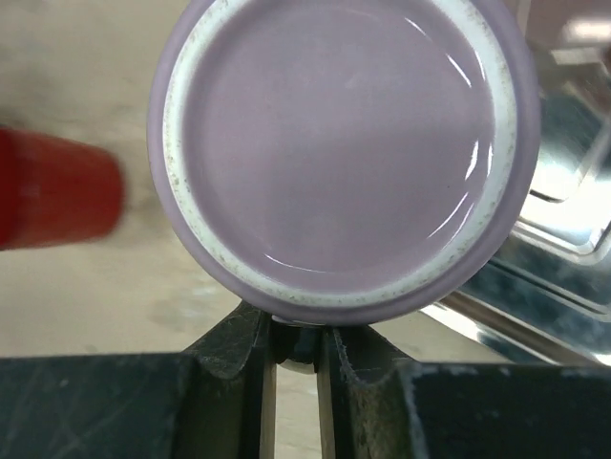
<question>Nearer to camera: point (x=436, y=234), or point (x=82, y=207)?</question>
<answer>point (x=436, y=234)</answer>
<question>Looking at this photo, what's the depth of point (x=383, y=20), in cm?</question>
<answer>8.9 centimetres</answer>
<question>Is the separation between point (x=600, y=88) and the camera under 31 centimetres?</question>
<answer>yes</answer>
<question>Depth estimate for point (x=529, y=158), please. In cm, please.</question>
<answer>8.7 centimetres</answer>
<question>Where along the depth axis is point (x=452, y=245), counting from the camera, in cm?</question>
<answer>8.8 centimetres</answer>
